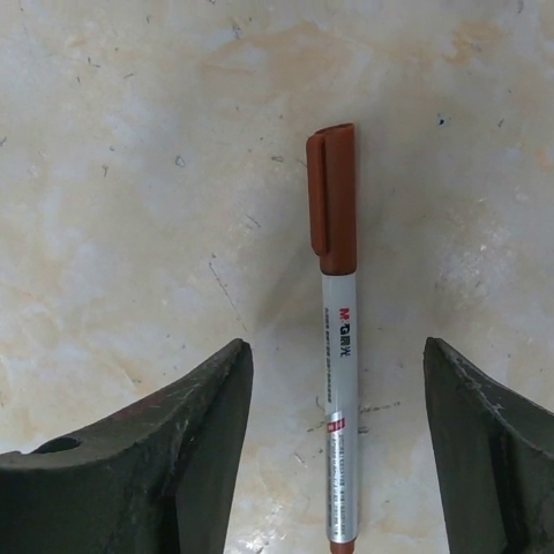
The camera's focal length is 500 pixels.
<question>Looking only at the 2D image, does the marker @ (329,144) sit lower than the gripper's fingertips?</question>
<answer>No.</answer>
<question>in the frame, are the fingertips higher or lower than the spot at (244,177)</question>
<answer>The fingertips are lower in the frame.</answer>
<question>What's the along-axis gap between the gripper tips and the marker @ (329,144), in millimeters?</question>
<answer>37 millimeters in the pointing direction.</answer>
